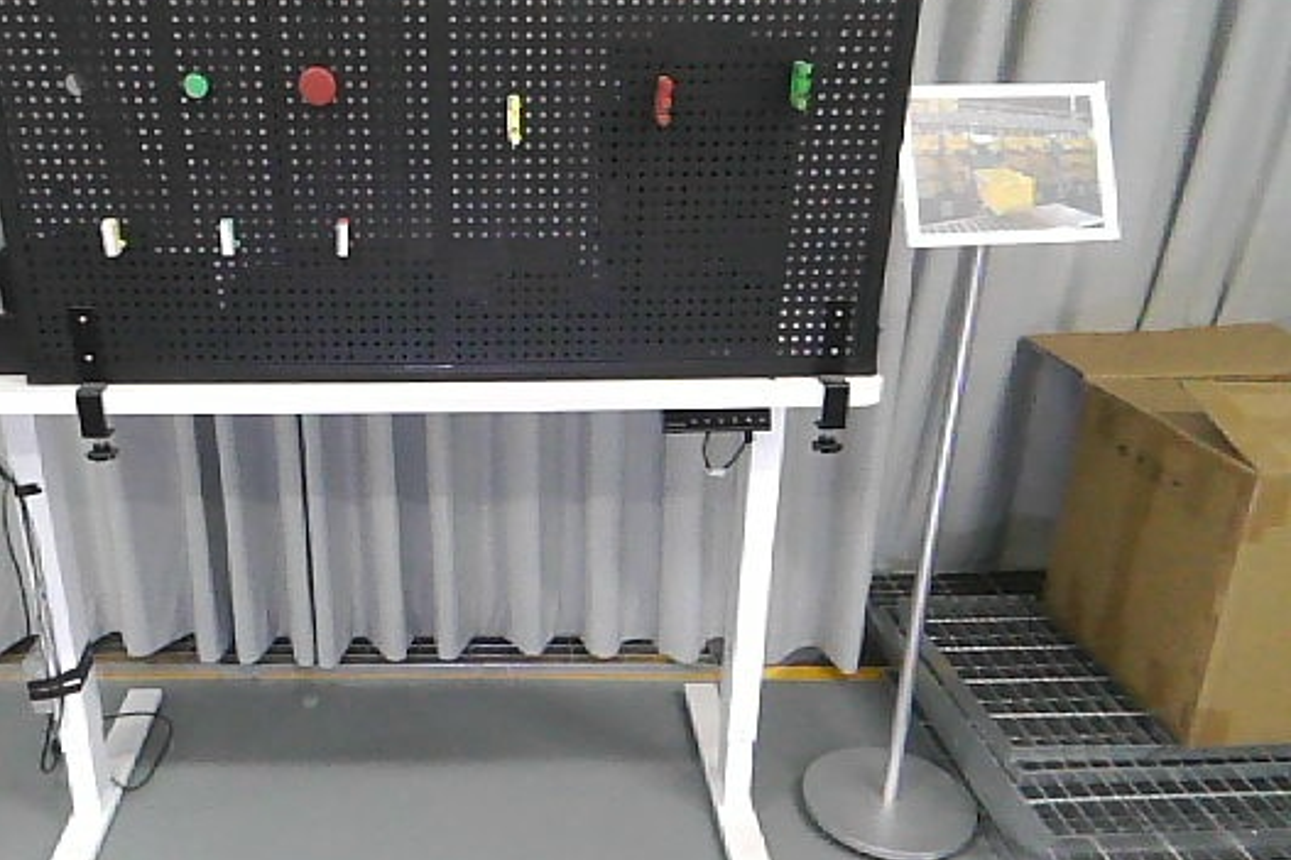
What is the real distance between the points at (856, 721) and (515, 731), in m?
0.656
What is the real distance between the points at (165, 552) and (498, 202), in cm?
127.9
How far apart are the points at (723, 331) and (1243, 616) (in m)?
0.922
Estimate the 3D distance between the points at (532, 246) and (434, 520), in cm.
98.2
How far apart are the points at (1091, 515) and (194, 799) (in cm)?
158.0
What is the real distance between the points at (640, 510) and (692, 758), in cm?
48.5
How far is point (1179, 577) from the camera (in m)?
1.783
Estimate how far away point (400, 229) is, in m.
1.340
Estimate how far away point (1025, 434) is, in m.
2.389
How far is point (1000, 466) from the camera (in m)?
2.404
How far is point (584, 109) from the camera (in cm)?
128.8
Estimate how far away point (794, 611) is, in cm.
235.3
